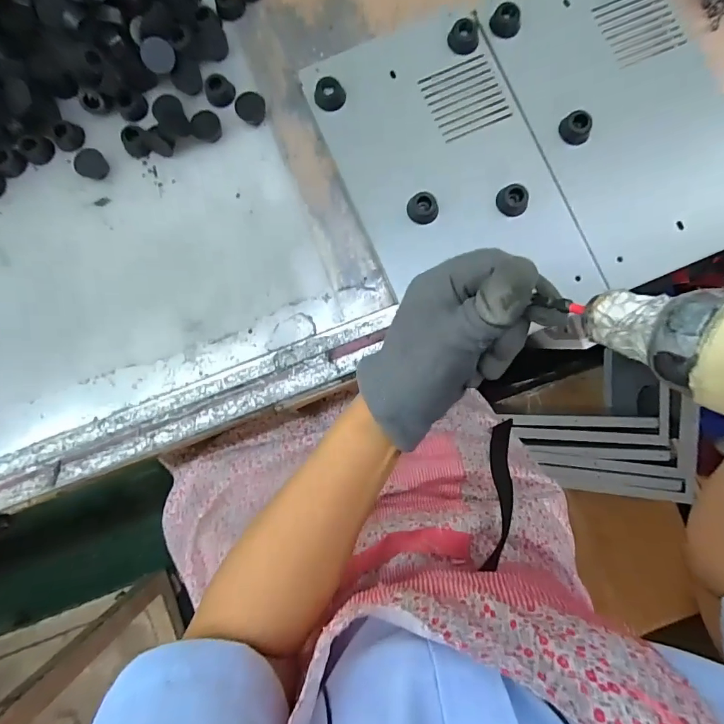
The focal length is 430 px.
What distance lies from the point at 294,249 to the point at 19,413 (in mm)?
265

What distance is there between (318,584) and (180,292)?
0.804ft

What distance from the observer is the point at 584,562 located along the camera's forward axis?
2.664ft

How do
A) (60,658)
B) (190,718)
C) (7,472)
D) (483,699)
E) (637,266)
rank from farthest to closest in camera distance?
(60,658)
(7,472)
(637,266)
(190,718)
(483,699)

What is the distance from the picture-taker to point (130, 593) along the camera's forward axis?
0.90m

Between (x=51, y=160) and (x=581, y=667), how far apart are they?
1.654 ft

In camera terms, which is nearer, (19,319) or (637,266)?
(637,266)

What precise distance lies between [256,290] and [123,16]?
0.787 feet

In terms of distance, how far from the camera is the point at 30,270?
1.169ft

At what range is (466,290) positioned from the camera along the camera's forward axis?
0.24 metres

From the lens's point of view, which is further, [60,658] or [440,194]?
[60,658]

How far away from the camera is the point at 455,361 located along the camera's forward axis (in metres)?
0.23

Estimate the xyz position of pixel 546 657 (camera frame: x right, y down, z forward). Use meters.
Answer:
(0.086, 0.136, 0.202)

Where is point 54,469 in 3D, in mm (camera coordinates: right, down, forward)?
(-248, 86, 354)

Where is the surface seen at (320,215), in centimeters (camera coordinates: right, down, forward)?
(-3.4, -12.4, 35.3)

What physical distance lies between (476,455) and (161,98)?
0.42 meters

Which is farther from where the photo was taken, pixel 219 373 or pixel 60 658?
pixel 60 658

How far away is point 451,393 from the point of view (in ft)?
0.83

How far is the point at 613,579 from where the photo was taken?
31.18 inches

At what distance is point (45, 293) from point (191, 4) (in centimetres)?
27.0

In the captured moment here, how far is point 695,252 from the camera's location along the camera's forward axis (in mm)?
320

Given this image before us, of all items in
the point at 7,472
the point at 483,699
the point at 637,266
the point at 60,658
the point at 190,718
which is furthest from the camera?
the point at 60,658

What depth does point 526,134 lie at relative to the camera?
332mm
